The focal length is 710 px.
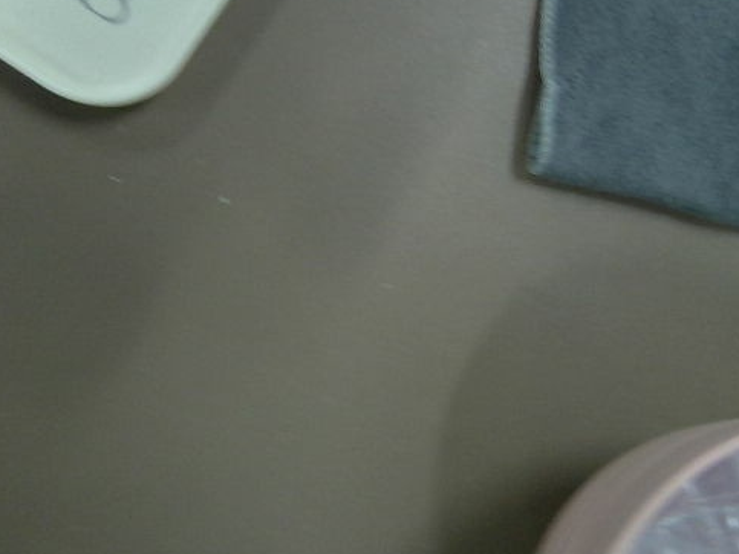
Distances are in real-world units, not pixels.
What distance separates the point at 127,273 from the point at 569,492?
0.211 m

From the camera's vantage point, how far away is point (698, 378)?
332mm

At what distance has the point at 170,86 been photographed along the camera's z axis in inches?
11.09

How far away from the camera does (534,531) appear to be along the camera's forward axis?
31.3 cm

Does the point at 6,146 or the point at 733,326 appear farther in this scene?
the point at 733,326

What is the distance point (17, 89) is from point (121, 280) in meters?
0.083

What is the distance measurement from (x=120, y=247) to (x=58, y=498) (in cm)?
9.7

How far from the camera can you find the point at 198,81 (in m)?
0.284

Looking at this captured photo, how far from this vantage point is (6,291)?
26.9 cm

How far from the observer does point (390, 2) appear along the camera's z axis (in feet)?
0.990

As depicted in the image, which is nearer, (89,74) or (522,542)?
(89,74)

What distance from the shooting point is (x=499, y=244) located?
1.022 feet

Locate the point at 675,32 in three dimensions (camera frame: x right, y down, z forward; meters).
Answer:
(0.142, -0.113, 0.321)

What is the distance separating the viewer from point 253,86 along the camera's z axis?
28.9cm

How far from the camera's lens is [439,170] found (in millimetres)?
306

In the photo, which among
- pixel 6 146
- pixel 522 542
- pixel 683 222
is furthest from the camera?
pixel 683 222

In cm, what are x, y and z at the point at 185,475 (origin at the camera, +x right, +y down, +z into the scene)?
(-7.2, 7.8, 28.2)

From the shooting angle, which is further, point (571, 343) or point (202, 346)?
point (571, 343)

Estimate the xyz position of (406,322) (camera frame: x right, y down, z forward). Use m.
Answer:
(0.016, 0.019, 0.302)

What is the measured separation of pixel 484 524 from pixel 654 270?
0.455 feet

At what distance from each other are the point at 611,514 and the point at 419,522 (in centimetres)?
9.7

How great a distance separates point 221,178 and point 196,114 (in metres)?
0.028

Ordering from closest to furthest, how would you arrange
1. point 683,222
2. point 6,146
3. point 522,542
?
1. point 6,146
2. point 522,542
3. point 683,222
